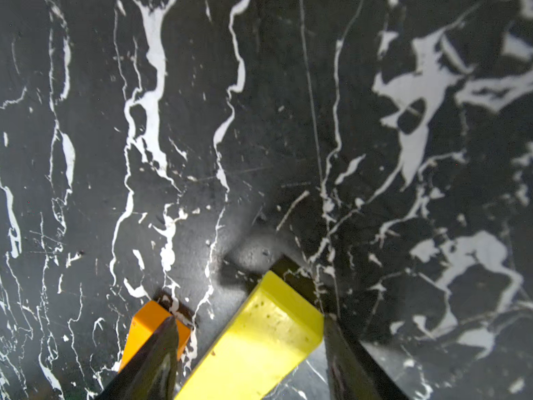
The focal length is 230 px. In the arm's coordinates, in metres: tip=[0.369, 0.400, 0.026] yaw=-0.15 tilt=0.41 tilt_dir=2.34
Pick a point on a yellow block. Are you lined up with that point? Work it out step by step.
Yellow block: pixel (272, 334)
Spot straight below the gripper: (254, 328)
Offset right in the picture ≈ 0.008 m
Offset up in the picture ≈ 0.001 m
Picture right, in the arm's axes = (cos(yaw), sin(yaw)) = (cos(-0.15), sin(-0.15)) = (0.989, -0.149)
Picture up, in the arm's axes = (-sin(yaw), cos(yaw)) = (0.149, 0.989)
Move = offset right × picture right + offset up × picture up = 0.008 × (0.989, -0.149) + 0.001 × (0.149, 0.989) = (0.008, 0.000) m
New position = tip + move = (0.369, 0.400) + (0.008, 0.000) = (0.377, 0.400) m
Length of the move = √(0.008² + 0.000²) = 0.008 m
Lined up (within 0.02 m)? 0.008 < 0.02, so yes
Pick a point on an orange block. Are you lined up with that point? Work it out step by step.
Orange block: pixel (146, 320)
Spot straight below the gripper: (254, 328)
Offset right in the picture ≈ -0.059 m
Offset up in the picture ≈ -0.013 m, ignoring height (the point only appears above the landing spot because of the viewpoint)
Picture right, in the arm's axes = (cos(yaw), sin(yaw)) = (cos(-0.15), sin(-0.15)) = (0.989, -0.149)
Picture up, in the arm's axes = (-sin(yaw), cos(yaw)) = (0.149, 0.989)
Move = offset right × picture right + offset up × picture up = -0.059 × (0.989, -0.149) + (-0.013) × (0.149, 0.989) = (-0.060, -0.004) m
New position = tip + move = (0.369, 0.400) + (-0.060, -0.004) = (0.309, 0.396) m
Length of the move = √((-0.060)² + (-0.004)²) = 0.060 m
Lined up (within 0.02 m)? 0.060 ≥ 0.02, so no
